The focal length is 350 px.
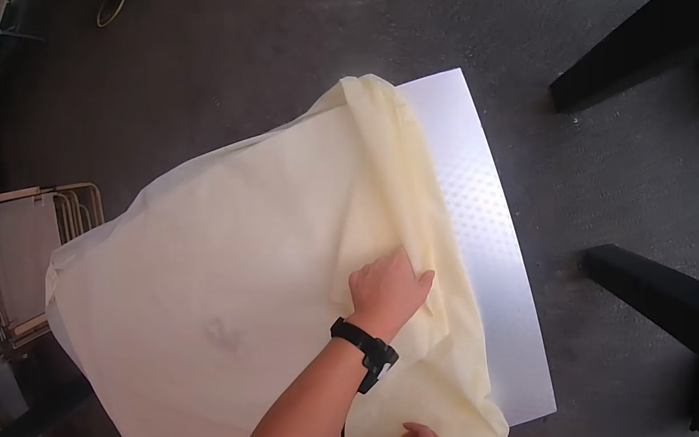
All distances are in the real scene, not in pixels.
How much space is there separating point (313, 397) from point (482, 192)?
35.4 centimetres

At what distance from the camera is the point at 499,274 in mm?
484

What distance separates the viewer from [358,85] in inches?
19.21

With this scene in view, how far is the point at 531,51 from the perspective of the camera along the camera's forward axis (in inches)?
36.22

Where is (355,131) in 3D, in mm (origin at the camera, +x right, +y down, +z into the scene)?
(6, -122, 491)

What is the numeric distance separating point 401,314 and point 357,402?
8.98 inches

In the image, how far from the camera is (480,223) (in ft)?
1.584

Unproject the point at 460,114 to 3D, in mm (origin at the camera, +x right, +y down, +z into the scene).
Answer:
(153, -152, 473)

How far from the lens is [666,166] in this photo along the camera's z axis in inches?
33.11

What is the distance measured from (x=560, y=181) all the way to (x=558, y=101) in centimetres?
25.8

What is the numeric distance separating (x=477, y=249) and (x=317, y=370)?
11.41 inches

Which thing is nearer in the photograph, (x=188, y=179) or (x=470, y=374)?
(x=470, y=374)

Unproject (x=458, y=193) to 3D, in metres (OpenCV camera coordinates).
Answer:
(0.155, -0.037, 0.487)

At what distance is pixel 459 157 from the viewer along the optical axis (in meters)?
0.483

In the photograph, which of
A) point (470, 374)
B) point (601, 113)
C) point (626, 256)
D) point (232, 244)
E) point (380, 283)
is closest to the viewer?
point (380, 283)

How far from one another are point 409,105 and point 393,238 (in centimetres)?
19.0

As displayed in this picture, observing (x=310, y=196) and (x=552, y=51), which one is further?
(x=552, y=51)

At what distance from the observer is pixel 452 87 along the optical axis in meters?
0.469

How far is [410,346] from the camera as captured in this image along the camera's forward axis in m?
0.490

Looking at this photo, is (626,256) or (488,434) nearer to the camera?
(488,434)

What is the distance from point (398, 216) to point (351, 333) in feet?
0.602

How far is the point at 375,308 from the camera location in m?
0.393

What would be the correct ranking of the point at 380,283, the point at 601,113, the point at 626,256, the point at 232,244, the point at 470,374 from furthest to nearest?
1. the point at 601,113
2. the point at 626,256
3. the point at 232,244
4. the point at 470,374
5. the point at 380,283
